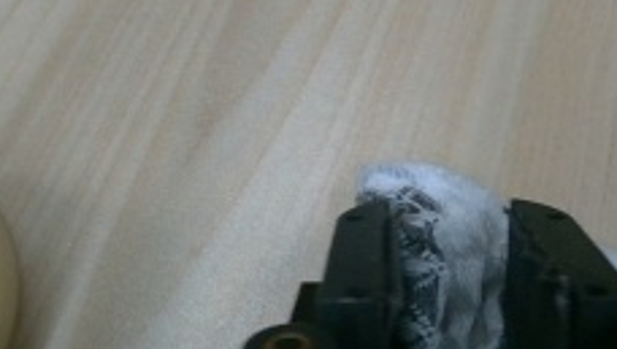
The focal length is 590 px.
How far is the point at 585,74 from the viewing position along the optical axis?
0.129 meters

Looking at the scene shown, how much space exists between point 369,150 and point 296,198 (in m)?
0.019

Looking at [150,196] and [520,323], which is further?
[150,196]

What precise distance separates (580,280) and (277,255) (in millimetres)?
64

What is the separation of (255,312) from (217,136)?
0.040m

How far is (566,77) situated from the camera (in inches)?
5.07

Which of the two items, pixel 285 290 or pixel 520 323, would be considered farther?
pixel 285 290

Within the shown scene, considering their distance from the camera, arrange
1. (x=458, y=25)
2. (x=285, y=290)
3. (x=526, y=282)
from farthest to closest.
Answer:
(x=458, y=25) > (x=285, y=290) > (x=526, y=282)

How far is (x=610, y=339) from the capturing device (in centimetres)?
6.5

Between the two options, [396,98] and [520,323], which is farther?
[396,98]

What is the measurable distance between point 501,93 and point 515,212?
1.88 inches

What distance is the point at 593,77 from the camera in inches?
5.05

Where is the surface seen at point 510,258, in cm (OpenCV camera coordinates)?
(3.1, 1.3, 8.7)

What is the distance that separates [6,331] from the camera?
114 millimetres

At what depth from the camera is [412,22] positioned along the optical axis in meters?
0.139

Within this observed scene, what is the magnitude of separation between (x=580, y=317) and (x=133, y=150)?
9.8 cm

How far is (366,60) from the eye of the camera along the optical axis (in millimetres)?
136

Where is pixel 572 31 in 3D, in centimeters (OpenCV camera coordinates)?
(6.3, -3.4, 13.4)

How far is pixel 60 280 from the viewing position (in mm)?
122

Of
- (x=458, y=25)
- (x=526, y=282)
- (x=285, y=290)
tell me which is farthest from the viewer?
(x=458, y=25)

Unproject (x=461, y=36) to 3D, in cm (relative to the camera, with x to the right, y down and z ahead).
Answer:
(3.6, -3.2, 13.6)

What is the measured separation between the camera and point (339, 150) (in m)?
0.127

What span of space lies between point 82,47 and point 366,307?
0.104 metres
